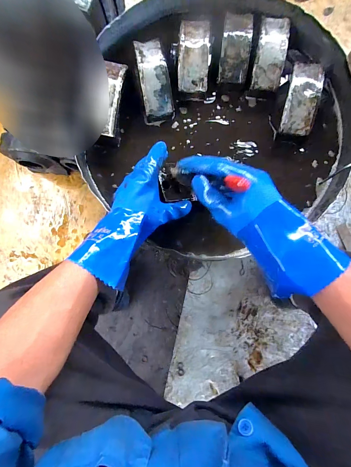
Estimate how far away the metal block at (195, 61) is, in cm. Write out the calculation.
Edges: (194, 20), (192, 93)
Physical size ≈ 15.5 cm
Apparent size = √((194 - 192)² + (93 - 20)²) = 73 px
Focal length ≈ 240 px
Depth = focal length · physical size / apparent size = 240 · 15.5 / 73 = 51.0 cm
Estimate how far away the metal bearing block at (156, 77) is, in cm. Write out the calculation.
Edges: (147, 41), (159, 124)
Physical size ≈ 18.1 cm
Apparent size = √((159 - 147)² + (124 - 41)²) = 84 px
Depth = focal length · physical size / apparent size = 240 · 18.1 / 84 = 51.7 cm
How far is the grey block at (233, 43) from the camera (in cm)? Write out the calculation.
Edges: (240, 14), (232, 83)
Physical size ≈ 14.9 cm
Apparent size = √((240 - 232)² + (83 - 14)²) = 69 px
Depth = focal length · physical size / apparent size = 240 · 14.9 / 69 = 51.8 cm
